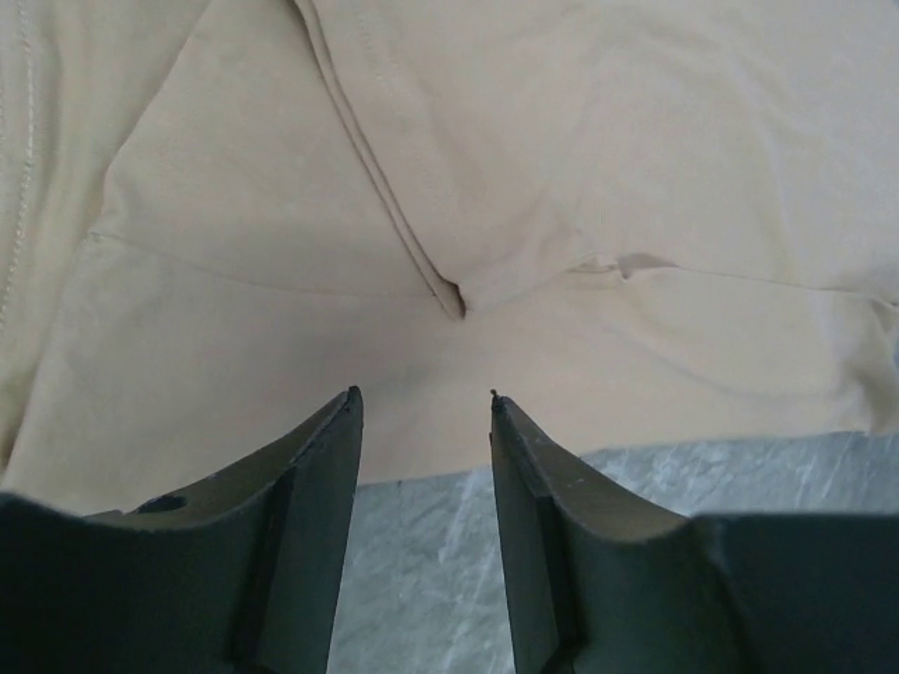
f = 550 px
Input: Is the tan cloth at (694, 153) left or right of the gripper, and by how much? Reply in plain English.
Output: Around 14 centimetres right.
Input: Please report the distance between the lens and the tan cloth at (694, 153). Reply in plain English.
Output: I'd estimate 31 centimetres.
